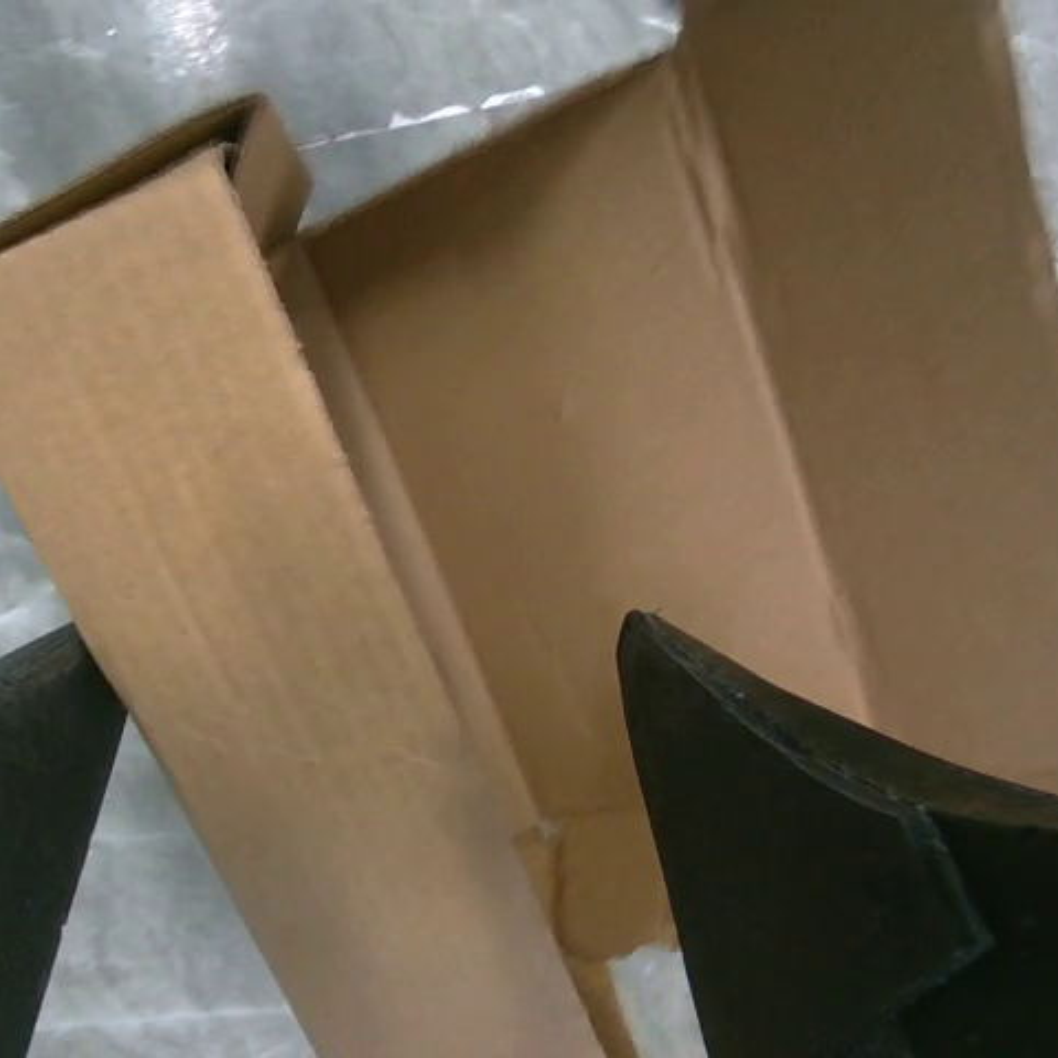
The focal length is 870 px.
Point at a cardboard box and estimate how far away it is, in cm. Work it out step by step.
Pixel: (329, 633)
Edge pixels: (142, 727), (1046, 248)
Apparent span = sqrt((1046 - 142)^2 + (727 - 248)^2) = 1023 px
True span: about 15.2 cm
Distance from the camera = focal length * true span / apparent span = 870 * 15.2 / 1023 = 12.9 cm
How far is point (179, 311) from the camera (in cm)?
10.6
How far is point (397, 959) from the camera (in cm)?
13.1
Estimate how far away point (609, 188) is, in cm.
17.1
